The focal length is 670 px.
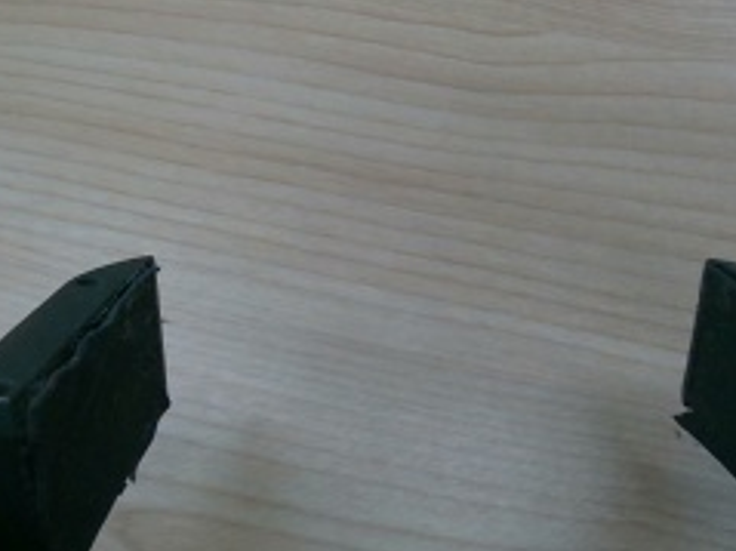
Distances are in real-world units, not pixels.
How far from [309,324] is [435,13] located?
8.7 cm

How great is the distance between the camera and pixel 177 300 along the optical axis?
13.3 cm

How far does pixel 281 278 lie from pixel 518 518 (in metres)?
0.062

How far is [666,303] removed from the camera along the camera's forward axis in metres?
0.125

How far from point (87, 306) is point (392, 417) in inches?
2.33

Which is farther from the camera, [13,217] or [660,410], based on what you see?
[13,217]

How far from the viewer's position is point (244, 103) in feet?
0.511

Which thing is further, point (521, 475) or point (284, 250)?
point (284, 250)

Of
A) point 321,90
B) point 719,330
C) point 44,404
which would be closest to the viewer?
point 44,404

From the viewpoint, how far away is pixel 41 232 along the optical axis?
143 millimetres

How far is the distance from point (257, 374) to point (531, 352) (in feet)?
0.165

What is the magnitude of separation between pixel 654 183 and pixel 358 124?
6.4cm

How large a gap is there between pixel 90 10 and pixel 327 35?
0.066 meters

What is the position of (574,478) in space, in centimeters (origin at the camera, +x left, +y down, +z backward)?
(-3.4, 3.4, -11.2)

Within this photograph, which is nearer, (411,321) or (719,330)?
(719,330)

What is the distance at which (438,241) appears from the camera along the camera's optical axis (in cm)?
13.4

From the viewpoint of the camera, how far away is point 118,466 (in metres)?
0.080

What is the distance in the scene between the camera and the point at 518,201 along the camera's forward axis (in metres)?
0.137

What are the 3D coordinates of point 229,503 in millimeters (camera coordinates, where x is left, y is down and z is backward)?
(23, 38, -115)

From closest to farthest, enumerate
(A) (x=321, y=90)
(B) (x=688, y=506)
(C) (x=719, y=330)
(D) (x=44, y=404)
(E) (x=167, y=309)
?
(D) (x=44, y=404) < (C) (x=719, y=330) < (B) (x=688, y=506) < (E) (x=167, y=309) < (A) (x=321, y=90)

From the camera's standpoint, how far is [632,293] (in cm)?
12.6

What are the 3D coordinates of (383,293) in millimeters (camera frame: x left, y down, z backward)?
(-3, 3, -130)

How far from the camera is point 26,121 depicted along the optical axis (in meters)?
0.159
